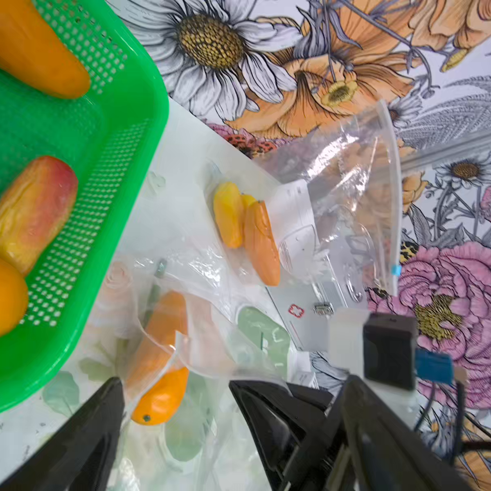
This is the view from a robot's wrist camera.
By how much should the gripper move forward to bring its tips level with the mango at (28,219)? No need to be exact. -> 17 cm
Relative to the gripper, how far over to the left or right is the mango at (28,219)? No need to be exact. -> Left by 19 cm
